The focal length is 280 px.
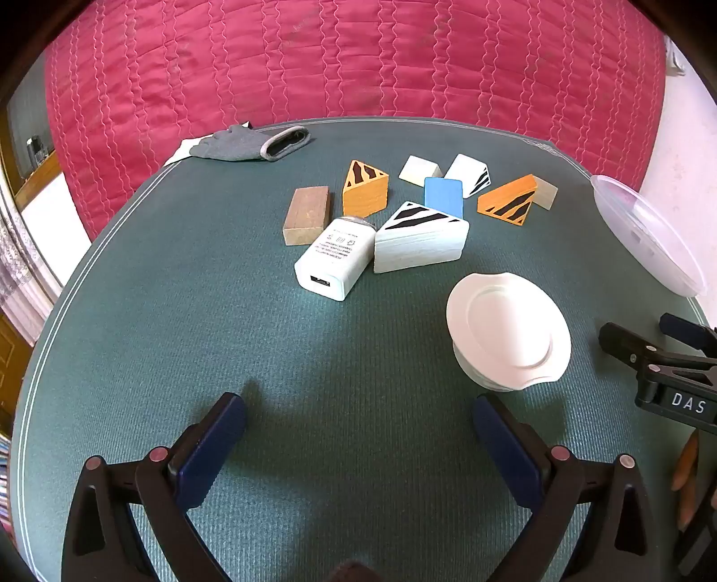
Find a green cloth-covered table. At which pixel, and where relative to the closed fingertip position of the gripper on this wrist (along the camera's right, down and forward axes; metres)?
(314, 358), offset (-0.021, -0.014, -0.004)

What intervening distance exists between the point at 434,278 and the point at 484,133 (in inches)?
16.51

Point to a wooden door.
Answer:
[11, 358]

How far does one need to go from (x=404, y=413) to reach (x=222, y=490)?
0.085 metres

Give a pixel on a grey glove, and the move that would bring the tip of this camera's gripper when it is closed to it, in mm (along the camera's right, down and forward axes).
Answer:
(242, 143), offset (-156, -262, 161)

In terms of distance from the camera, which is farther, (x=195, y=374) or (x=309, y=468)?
(x=195, y=374)

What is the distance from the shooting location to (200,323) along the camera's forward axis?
0.455 feet

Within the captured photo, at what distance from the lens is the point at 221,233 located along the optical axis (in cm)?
19.1

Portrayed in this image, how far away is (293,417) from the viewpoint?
109 millimetres

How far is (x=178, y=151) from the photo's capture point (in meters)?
0.359

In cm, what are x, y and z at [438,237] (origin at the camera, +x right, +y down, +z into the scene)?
(4.4, -4.4, 14.8)

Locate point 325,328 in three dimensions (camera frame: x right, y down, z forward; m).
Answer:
(-0.017, 0.007, 0.136)

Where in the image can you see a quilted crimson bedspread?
(359, 58)

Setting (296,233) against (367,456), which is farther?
(296,233)

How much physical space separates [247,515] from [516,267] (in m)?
0.205

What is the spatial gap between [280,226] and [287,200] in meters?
0.041

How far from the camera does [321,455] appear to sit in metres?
0.100

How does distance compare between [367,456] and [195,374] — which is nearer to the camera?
[367,456]

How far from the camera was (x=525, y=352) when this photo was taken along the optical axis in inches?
4.11

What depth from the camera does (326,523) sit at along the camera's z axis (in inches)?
3.23

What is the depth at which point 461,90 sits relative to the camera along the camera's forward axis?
372mm
